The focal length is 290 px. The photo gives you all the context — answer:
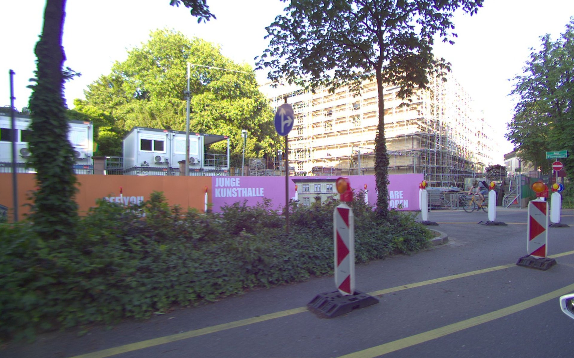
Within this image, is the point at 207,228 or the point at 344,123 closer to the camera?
the point at 207,228

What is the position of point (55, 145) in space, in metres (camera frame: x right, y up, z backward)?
(-2.82, 0.42, -3.55)

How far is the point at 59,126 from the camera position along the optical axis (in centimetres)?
367

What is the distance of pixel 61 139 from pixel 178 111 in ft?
100

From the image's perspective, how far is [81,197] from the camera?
11.8m

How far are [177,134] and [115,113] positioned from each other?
17.3 m

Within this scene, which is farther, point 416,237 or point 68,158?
point 416,237

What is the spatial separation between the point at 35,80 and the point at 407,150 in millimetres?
41542

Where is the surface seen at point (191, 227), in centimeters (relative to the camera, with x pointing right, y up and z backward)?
(-174, -79, -522)

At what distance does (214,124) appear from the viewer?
36313mm

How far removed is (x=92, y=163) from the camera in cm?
1853

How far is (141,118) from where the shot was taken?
32.6 m

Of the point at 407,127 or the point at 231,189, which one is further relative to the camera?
the point at 407,127

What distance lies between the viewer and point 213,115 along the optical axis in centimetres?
3585

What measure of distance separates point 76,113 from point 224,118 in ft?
55.8

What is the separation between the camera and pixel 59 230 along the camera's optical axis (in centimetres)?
349

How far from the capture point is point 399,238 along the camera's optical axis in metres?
6.50

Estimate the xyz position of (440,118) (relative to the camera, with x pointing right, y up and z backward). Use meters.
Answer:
(20.42, 8.16, -39.77)

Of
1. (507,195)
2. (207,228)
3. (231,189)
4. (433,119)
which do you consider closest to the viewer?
(207,228)

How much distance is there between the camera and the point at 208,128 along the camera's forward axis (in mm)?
35287

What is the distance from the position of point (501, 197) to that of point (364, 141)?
85.6ft

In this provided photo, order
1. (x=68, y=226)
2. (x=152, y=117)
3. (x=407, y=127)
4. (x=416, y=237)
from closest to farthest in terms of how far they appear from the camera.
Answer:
1. (x=68, y=226)
2. (x=416, y=237)
3. (x=152, y=117)
4. (x=407, y=127)

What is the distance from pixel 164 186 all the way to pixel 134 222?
9526 mm
